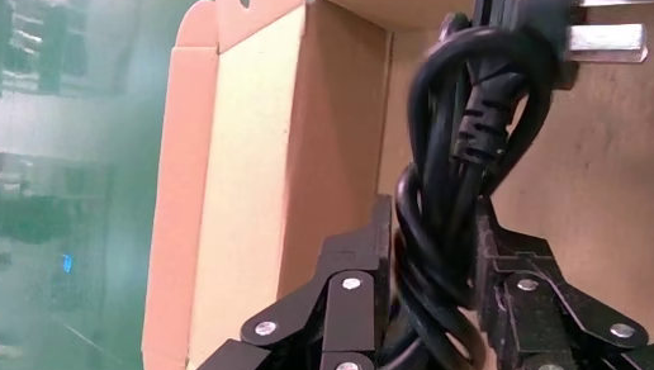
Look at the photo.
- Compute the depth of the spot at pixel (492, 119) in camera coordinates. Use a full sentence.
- The spot at pixel (492, 119) has a depth from the camera of 13.8 centimetres.
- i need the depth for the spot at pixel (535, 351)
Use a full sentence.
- The range from the camera to the spot at pixel (535, 351) is 9.5 centimetres.
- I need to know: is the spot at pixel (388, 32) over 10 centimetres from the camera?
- Yes
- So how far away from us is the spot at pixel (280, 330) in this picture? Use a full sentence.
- Measured from the camera, the spot at pixel (280, 330) is 11.1 centimetres away.
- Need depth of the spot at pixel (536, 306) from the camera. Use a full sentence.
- The spot at pixel (536, 306) appears at a camera distance of 10.9 centimetres.
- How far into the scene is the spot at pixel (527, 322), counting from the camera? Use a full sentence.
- The spot at pixel (527, 322) sits 10.4 centimetres from the camera.
